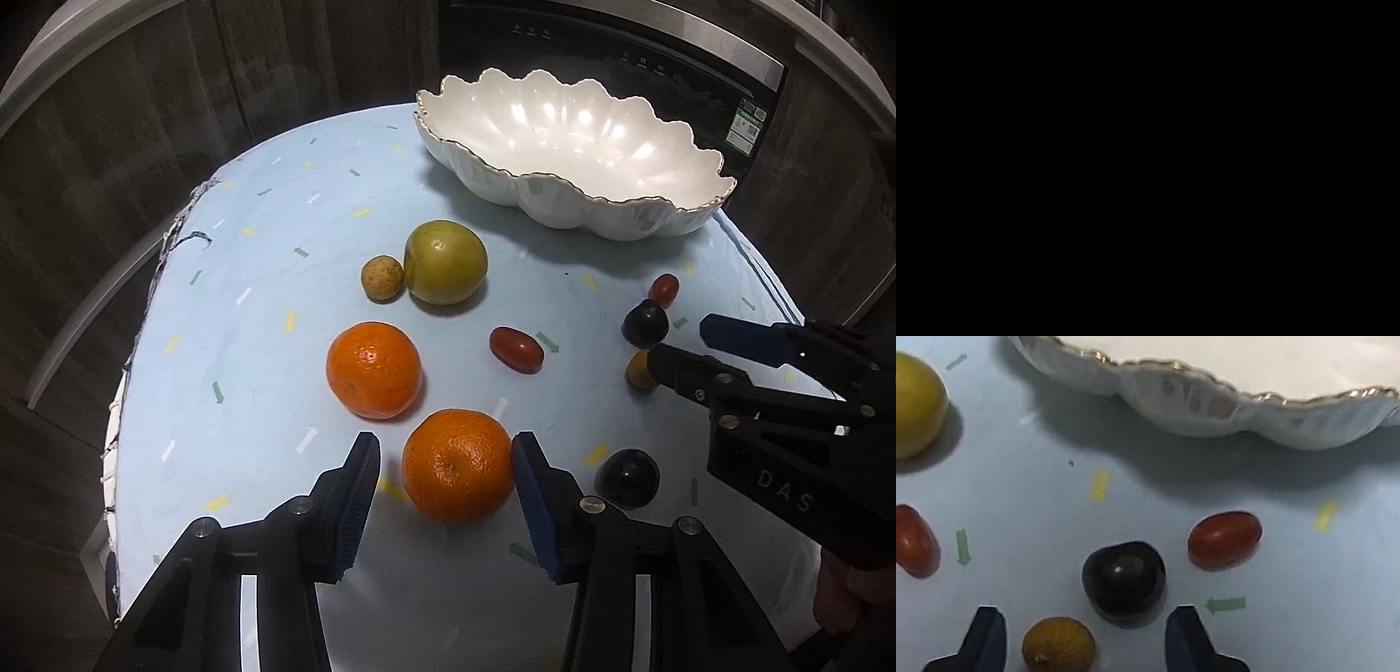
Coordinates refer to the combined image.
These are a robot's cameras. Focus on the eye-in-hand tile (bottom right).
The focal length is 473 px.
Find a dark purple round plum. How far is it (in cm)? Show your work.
Pixel: (1124, 582)
Edges: (1086, 596), (1165, 570)
Size in the image = √((1165 − 1086)² + (596 − 570)²) = 83 px
True size ≈ 2.7 cm
Depth = focal length × true size ÷ size in the image = 473 × 2.7 ÷ 83 = 15.4 cm
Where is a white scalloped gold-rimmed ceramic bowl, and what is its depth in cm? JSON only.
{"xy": [1232, 415], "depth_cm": 14.6}
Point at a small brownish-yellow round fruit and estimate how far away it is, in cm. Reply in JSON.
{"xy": [1057, 651], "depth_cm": 13.9}
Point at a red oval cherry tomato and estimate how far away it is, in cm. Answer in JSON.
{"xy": [1223, 539], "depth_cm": 16.4}
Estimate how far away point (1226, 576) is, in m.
0.17
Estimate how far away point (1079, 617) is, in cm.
16.3
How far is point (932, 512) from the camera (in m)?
0.19
